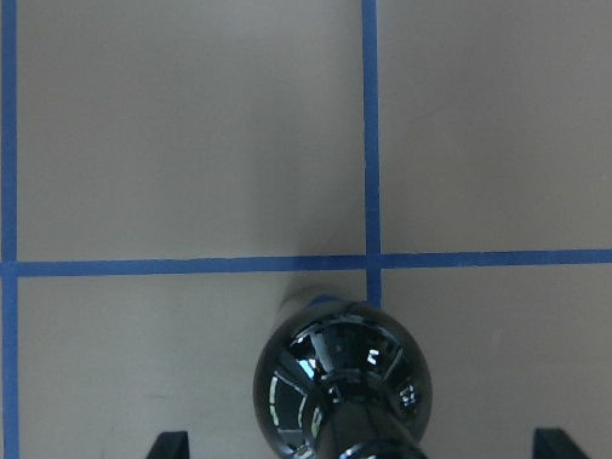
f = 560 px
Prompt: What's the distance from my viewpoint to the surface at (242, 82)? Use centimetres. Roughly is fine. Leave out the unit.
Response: 38

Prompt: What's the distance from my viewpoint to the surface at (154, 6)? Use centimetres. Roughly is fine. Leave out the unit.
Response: 38

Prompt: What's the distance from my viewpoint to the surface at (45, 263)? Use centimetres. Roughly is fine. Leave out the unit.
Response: 37

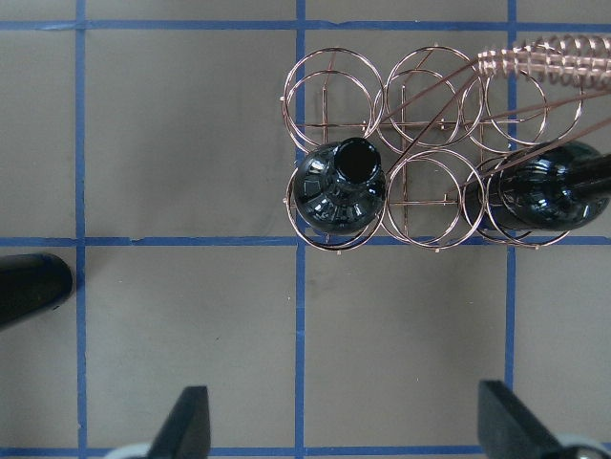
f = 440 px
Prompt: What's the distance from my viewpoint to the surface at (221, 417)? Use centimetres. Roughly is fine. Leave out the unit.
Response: 50

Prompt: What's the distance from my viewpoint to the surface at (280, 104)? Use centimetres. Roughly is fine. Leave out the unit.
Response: 49

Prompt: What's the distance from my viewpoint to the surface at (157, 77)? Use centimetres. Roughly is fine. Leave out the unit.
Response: 49

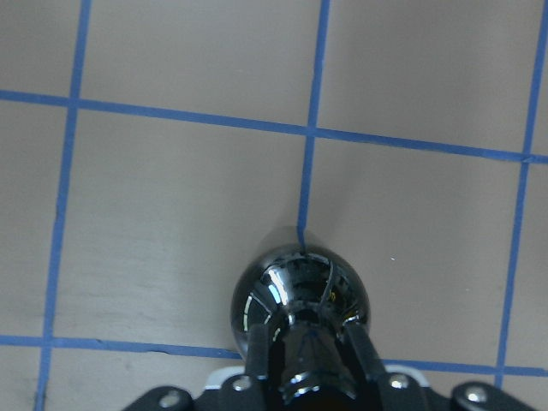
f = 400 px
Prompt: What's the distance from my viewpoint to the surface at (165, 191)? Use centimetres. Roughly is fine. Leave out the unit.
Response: 40

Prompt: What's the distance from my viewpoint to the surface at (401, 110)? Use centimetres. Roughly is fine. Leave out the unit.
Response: 43

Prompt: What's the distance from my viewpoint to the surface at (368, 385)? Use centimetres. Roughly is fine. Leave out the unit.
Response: 12

